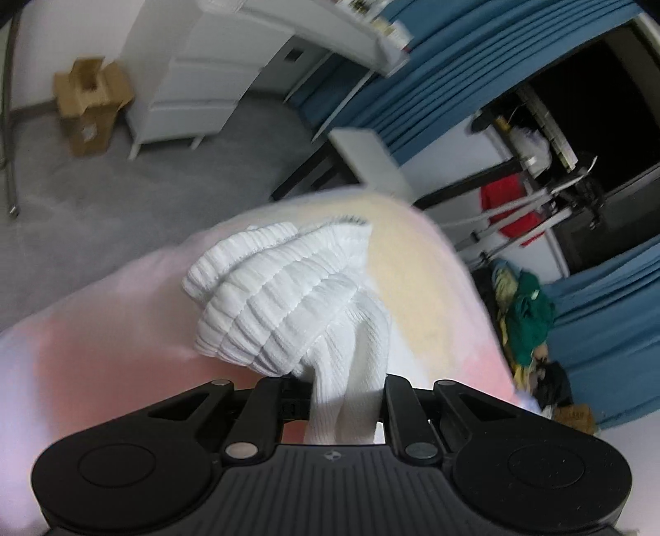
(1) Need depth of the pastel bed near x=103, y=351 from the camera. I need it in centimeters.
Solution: Looks like 19 cm.
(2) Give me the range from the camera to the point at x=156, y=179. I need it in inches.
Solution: The camera is 40 in from the point at x=156, y=179.
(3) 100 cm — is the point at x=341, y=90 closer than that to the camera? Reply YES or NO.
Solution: NO
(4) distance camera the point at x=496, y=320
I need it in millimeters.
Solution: Maybe 1375 mm.
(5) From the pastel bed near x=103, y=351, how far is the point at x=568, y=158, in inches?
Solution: Close to 99 in.
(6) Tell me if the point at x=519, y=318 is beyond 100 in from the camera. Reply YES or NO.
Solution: NO
